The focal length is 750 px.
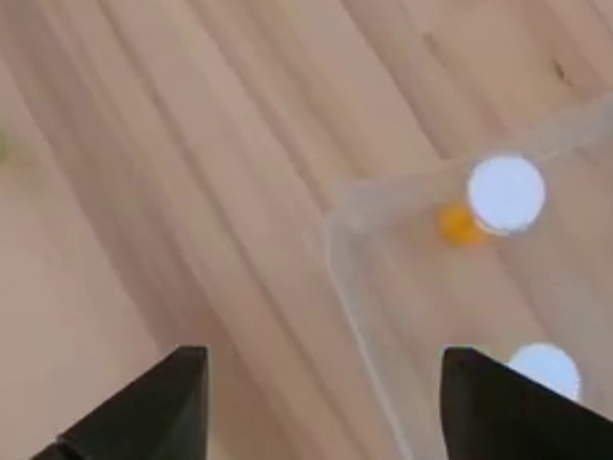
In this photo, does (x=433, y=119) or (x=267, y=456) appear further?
(x=433, y=119)

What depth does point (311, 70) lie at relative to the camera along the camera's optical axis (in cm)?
33.3

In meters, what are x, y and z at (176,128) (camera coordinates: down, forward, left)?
(-0.044, 0.326, 0.057)

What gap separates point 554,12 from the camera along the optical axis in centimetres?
34.3

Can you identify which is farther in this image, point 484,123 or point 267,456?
point 484,123

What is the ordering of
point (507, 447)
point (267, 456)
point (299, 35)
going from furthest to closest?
point (299, 35) > point (267, 456) > point (507, 447)

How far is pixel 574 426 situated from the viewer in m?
0.080

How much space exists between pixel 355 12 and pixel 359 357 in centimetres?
15.2

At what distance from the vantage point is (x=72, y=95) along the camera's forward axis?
325mm

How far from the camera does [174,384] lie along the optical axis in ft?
0.291

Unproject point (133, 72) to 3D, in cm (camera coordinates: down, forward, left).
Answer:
(-6.9, 32.8, 7.7)

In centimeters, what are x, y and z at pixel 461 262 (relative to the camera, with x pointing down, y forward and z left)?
(1.4, 32.8, -6.7)

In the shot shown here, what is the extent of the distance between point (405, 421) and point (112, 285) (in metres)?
0.138

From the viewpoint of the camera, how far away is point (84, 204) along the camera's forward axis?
1.050 ft

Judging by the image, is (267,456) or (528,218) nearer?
(528,218)

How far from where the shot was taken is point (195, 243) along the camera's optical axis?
12.64 inches

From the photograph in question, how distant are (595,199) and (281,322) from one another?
14.8cm

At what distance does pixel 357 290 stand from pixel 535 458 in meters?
0.245

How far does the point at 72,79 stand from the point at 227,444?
0.173m

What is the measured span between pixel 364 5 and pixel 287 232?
0.108 meters

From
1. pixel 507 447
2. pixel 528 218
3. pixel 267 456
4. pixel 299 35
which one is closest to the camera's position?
pixel 507 447

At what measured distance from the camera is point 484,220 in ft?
0.866

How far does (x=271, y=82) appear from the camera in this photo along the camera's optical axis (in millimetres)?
331
